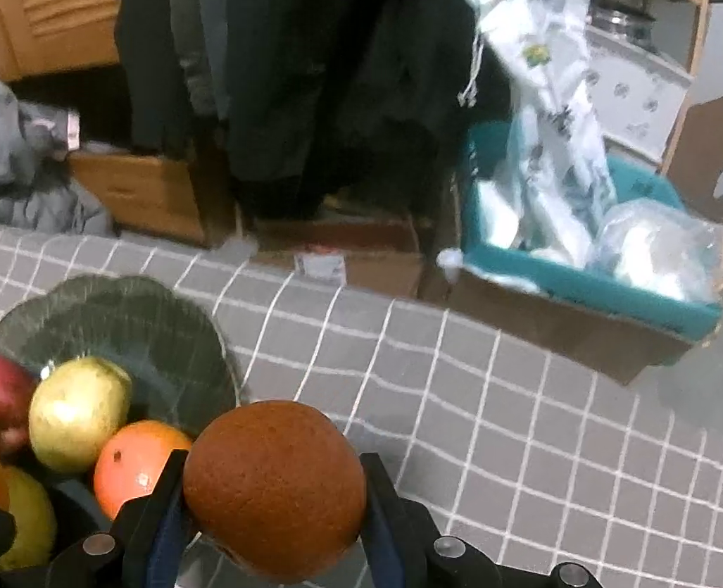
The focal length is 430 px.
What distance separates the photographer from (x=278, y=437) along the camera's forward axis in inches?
3.51

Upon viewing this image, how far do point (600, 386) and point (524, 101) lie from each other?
0.293 meters

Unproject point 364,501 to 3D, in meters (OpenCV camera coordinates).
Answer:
(0.002, 0.047, 0.092)

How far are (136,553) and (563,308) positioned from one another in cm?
46.7

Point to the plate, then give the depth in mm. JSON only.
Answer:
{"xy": [124, 323], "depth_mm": 296}

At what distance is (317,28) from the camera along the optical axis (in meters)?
0.409

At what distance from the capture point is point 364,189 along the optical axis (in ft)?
2.732

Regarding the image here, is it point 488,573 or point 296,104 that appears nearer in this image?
point 488,573

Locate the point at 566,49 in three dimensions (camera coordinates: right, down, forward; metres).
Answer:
(0.264, -0.302, 0.429)

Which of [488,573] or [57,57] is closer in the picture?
[488,573]

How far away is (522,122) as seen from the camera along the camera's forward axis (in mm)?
422

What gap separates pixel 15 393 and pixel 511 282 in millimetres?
441

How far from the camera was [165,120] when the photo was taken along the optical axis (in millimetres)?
522

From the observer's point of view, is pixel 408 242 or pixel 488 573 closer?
pixel 488 573

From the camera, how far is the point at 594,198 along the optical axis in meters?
0.442

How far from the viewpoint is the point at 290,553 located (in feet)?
0.264

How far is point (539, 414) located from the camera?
0.897 feet

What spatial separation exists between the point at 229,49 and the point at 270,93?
0.236ft
